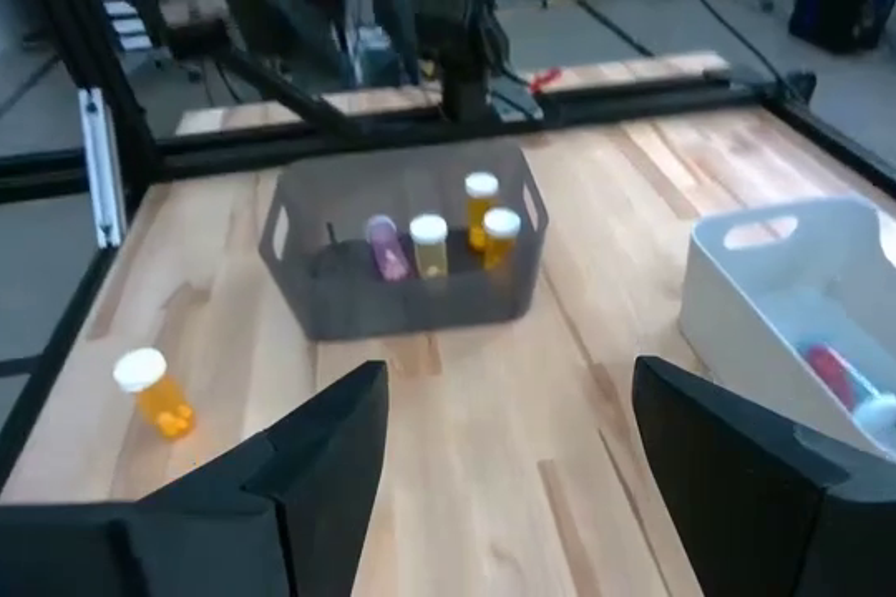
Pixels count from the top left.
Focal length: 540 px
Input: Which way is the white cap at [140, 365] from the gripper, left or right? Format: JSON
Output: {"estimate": "left"}
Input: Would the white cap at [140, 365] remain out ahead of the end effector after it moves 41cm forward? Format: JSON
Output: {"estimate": false}
